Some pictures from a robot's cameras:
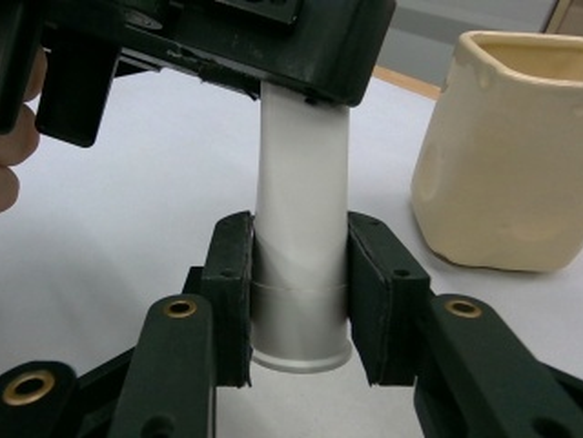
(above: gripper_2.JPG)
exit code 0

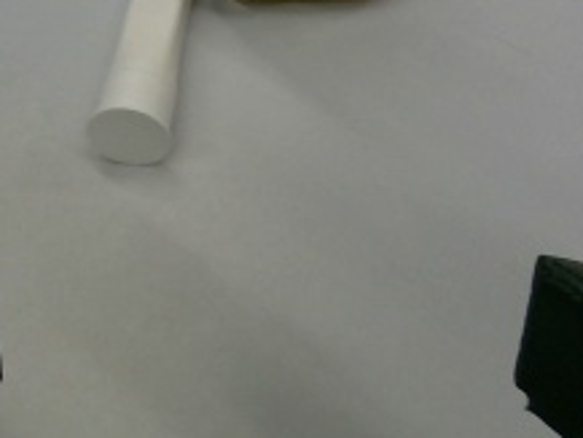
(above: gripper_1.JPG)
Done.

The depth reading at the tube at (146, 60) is 7.2 in.
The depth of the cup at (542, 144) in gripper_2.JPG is 7.0 in.
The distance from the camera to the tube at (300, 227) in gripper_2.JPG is 3.0 in.
